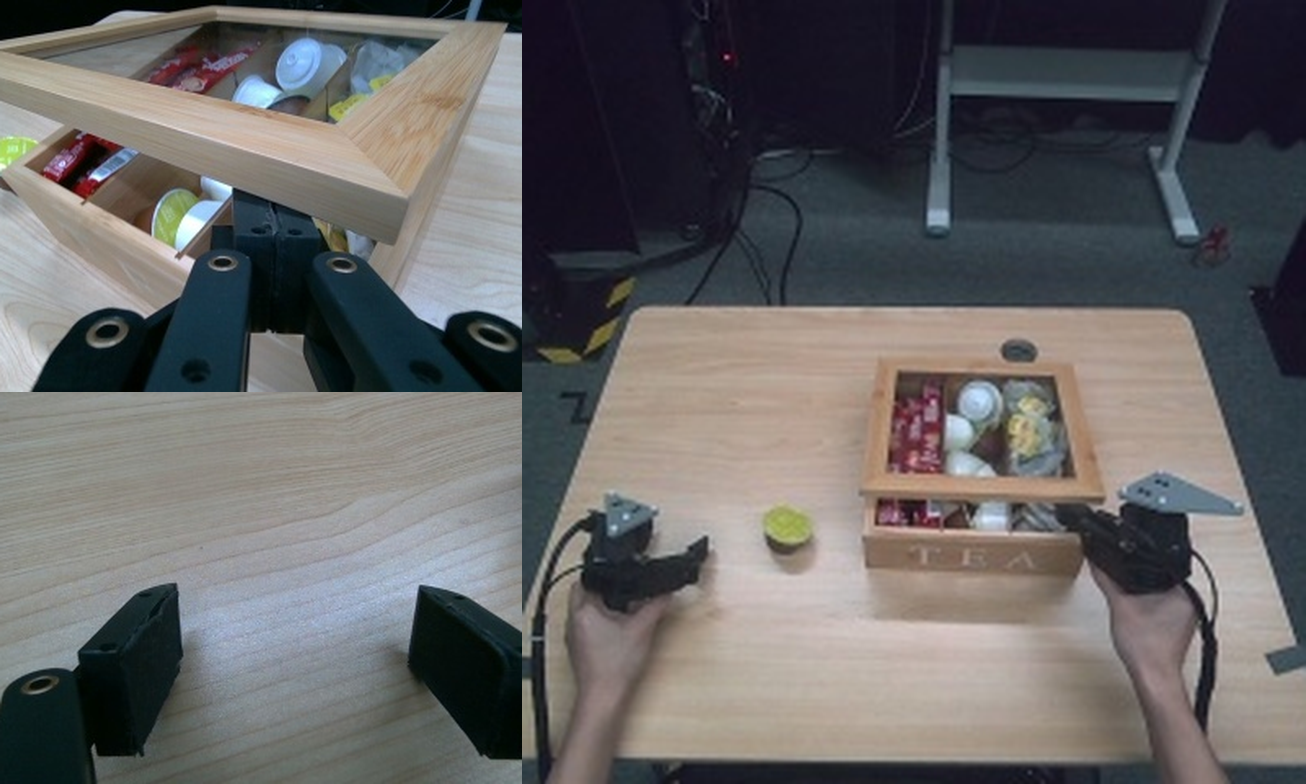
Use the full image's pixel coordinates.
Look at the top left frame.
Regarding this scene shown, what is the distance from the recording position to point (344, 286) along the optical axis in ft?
0.222

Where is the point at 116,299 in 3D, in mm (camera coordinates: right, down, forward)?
(-94, 67, 224)

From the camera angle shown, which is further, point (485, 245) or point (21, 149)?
point (21, 149)

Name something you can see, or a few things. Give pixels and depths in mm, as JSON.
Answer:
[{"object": "box wall", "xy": [92, 238], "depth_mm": 180}]

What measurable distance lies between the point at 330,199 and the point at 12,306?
0.249 m

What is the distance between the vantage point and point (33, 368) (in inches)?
7.80

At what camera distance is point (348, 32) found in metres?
0.268

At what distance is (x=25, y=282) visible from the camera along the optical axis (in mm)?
241

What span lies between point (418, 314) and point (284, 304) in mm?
144

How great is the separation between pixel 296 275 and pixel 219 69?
0.210 m

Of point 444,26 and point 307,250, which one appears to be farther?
point 444,26

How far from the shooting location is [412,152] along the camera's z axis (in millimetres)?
87

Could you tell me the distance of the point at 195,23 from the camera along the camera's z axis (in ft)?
1.049

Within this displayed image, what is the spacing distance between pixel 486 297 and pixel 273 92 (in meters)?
0.184

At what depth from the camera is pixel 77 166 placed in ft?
0.729

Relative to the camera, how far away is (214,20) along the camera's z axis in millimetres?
333

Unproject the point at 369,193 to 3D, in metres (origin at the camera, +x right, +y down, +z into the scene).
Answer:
(0.022, -0.001, 0.074)

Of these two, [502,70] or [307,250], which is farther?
[502,70]
